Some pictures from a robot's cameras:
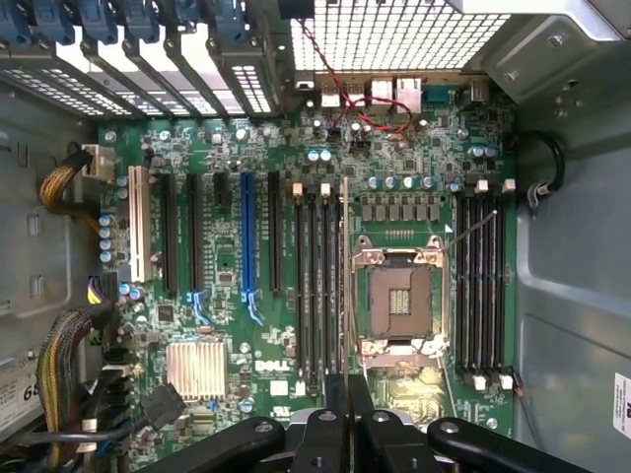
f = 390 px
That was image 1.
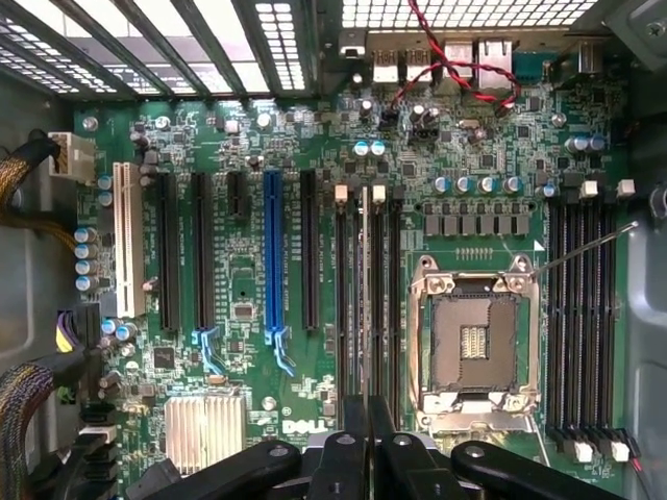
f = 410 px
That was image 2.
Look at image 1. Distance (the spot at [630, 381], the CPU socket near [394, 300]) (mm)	147
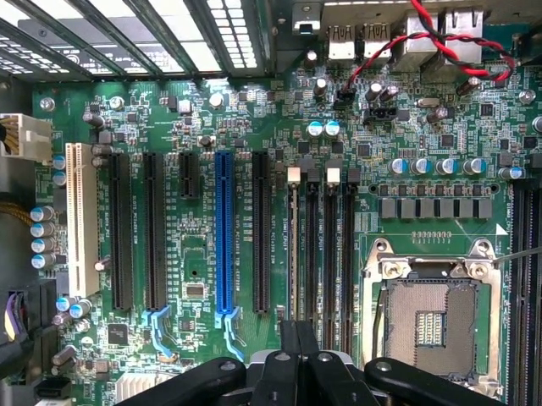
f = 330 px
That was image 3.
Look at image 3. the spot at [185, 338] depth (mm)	197
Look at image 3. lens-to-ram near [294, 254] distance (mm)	185
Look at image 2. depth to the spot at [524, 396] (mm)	241
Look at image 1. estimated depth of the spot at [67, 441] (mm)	221
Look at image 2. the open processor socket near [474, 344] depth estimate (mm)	241
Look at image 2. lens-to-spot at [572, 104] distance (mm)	236
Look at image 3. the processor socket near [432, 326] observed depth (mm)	188
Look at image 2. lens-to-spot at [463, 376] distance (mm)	240
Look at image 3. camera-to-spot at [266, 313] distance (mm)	193
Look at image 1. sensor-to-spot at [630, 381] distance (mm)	194
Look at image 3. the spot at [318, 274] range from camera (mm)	189
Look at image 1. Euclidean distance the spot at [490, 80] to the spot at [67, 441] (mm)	356
